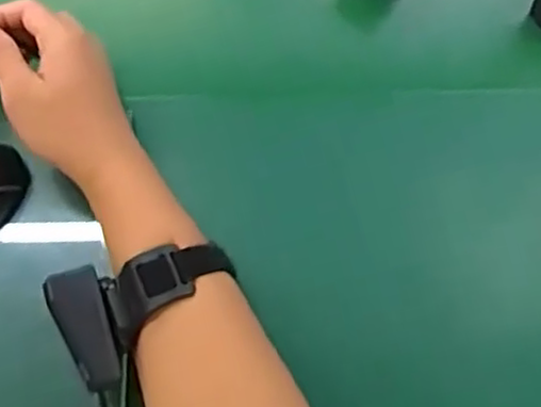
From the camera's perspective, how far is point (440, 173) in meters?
0.709

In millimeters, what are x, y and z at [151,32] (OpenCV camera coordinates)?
(-113, -163, 700)

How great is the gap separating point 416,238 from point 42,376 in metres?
0.357

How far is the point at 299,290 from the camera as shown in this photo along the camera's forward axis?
0.718 meters

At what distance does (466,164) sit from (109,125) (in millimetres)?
370

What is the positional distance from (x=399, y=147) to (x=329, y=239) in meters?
0.110

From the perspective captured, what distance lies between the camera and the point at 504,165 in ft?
2.269

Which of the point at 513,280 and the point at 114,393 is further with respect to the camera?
the point at 513,280

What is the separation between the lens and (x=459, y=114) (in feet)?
2.301

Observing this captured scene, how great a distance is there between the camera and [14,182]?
0.508 meters

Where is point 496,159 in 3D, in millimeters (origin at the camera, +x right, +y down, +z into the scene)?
(206, -41, 694)

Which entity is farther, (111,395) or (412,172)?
(412,172)

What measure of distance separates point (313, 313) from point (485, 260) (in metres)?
0.163

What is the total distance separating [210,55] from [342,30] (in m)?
0.129

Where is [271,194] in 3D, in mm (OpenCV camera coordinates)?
(0, -9, 730)

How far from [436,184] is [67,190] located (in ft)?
1.146

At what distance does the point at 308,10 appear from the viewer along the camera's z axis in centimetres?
70.8

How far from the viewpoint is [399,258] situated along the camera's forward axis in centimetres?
71.1

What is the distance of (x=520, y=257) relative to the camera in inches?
27.00

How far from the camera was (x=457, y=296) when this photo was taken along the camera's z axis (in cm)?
69.4

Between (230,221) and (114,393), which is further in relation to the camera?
(230,221)
